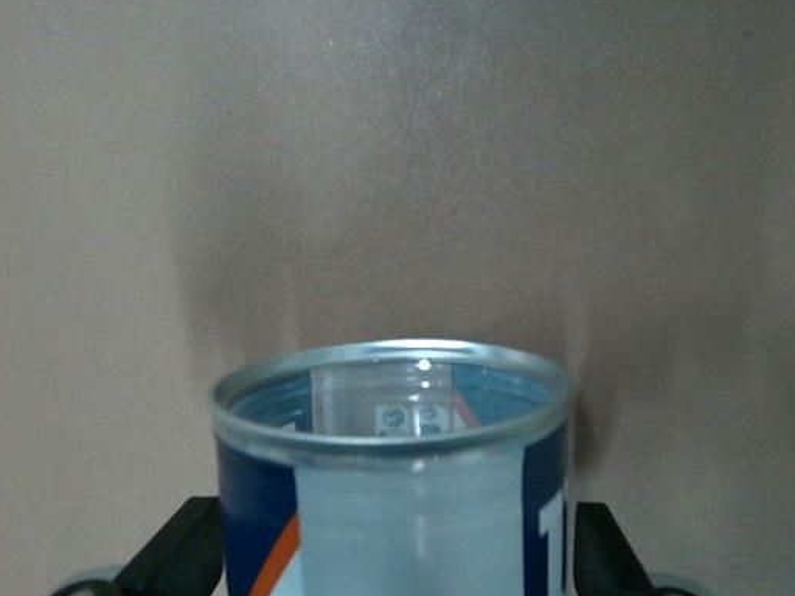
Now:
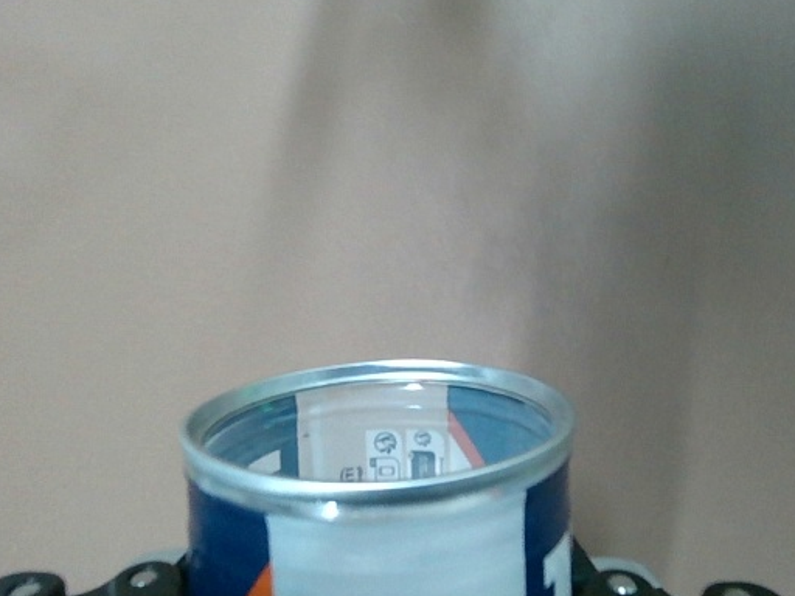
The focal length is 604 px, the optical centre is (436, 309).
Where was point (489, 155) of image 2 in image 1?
out of view
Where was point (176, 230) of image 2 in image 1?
out of view
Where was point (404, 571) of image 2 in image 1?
moved
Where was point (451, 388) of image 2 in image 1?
moved
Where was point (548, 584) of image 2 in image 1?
on the gripper
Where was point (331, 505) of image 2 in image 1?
moved
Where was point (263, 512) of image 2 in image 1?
moved
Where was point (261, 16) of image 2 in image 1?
out of view
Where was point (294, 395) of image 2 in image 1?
moved
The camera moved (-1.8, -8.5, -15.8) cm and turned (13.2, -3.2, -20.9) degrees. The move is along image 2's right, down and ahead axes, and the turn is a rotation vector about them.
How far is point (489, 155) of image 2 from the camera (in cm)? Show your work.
Same point in image 1: out of view, so can't triangulate
Estimated depth ~ 34.2 cm
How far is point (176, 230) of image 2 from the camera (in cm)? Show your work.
Same point in image 1: out of view, so can't triangulate
Estimated depth ~ 36.9 cm
